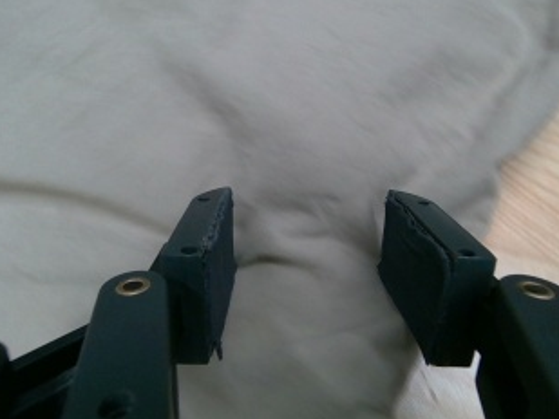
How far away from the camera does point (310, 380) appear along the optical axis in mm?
83

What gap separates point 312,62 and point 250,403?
0.112 m

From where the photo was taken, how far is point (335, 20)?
0.156 m

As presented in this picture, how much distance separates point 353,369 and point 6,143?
12.9 centimetres

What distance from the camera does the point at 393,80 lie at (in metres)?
0.135

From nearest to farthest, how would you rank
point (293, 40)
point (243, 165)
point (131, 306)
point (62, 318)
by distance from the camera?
point (131, 306)
point (62, 318)
point (243, 165)
point (293, 40)

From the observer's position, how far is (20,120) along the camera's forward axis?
0.134m

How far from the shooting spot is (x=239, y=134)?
119 millimetres

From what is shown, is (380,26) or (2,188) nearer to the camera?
(2,188)

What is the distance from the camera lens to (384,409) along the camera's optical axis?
0.096 metres

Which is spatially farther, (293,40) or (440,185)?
(293,40)

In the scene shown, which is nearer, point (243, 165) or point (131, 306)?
point (131, 306)

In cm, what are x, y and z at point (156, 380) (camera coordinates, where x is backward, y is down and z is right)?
(-5.0, 2.2, -1.6)

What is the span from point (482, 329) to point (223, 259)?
0.052 meters

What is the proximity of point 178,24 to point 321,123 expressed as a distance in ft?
0.257

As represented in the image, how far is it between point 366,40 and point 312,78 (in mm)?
32

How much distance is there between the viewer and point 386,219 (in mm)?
96

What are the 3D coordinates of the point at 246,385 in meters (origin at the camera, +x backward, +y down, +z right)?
(-0.083, 0.037, -0.007)

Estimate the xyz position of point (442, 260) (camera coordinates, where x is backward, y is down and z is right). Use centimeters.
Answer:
(-7.3, 1.0, 3.0)

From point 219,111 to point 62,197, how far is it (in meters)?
0.056

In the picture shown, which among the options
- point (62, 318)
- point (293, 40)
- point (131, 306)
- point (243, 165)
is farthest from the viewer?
point (293, 40)

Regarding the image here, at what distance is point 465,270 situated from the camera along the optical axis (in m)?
0.071

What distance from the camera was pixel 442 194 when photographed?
0.105m
